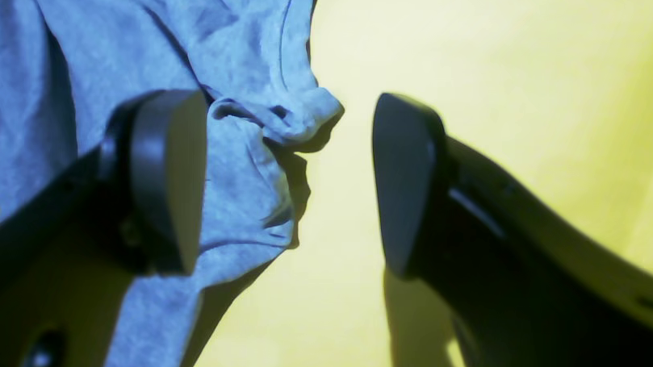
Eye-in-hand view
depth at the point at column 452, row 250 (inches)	3
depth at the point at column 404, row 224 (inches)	4
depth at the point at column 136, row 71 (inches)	12
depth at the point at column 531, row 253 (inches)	3
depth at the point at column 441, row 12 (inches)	10
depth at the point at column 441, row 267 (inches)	4
